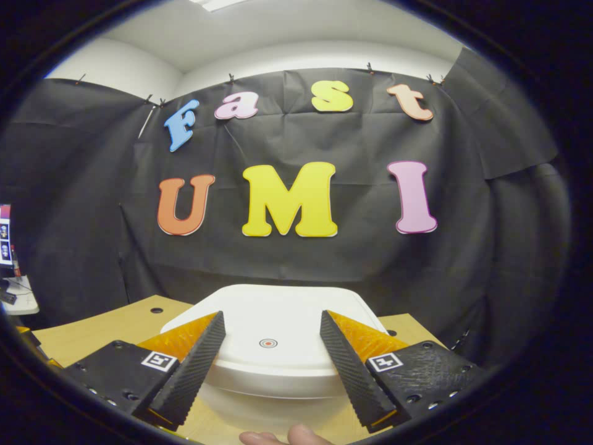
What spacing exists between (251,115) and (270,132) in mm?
170

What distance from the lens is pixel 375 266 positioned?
2.089ft

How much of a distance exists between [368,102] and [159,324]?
1.33 metres

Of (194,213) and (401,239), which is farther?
(194,213)

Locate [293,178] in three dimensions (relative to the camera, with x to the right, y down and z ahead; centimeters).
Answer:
(-1.1, -18.5, 72.2)

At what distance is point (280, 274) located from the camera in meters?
0.70

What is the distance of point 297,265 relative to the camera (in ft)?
2.27

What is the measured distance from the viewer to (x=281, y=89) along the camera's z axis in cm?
77.7

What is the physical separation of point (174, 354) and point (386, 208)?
0.70 meters

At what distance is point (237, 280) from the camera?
0.72m

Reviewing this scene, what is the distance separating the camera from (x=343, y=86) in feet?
2.38

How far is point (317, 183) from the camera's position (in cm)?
70.3

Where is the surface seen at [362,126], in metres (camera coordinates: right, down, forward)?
(0.284, -0.453, 0.703)

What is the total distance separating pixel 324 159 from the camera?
2.333 ft

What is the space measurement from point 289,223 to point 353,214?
230 mm

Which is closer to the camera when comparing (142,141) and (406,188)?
(406,188)

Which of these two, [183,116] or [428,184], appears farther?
[183,116]
